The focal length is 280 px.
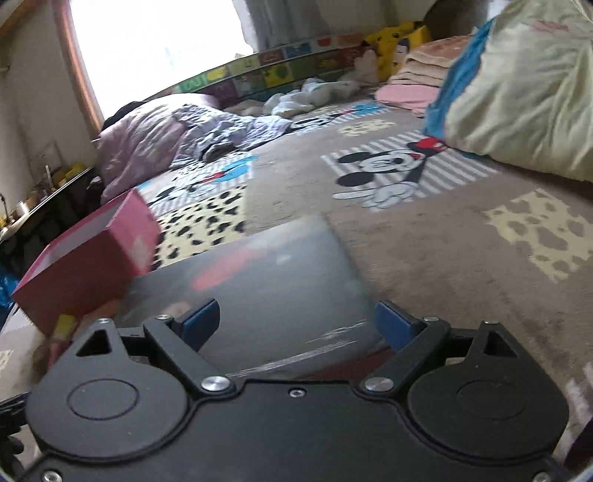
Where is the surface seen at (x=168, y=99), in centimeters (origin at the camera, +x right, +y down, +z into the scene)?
(-70.2, -76.1, 124.1)

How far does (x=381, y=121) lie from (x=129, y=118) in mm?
1242

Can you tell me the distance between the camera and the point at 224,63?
1.363 metres

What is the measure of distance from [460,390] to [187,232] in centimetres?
48.0

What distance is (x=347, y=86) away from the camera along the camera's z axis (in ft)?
3.937

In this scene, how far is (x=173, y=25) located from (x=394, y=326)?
6.595 ft

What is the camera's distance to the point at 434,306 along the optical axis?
205mm

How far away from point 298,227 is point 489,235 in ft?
0.702

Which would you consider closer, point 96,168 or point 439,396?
point 439,396

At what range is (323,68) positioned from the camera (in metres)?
1.489

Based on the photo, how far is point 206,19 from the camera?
125.7 cm

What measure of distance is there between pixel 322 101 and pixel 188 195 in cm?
90.6

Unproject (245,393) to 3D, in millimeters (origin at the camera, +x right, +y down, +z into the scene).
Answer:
(-11, 33, 51)

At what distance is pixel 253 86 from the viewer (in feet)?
4.910

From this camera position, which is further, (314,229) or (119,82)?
(119,82)

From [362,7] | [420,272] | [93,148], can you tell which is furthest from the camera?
[93,148]

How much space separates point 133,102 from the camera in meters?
1.218

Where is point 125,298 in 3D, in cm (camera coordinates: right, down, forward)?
(-21.4, 7.3, 29.1)

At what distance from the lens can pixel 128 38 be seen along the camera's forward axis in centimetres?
122.2

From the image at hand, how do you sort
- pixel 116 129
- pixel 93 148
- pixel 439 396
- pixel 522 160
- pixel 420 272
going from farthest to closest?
pixel 93 148 → pixel 116 129 → pixel 522 160 → pixel 420 272 → pixel 439 396

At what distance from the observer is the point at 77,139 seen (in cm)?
143.9

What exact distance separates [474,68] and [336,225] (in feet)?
1.512
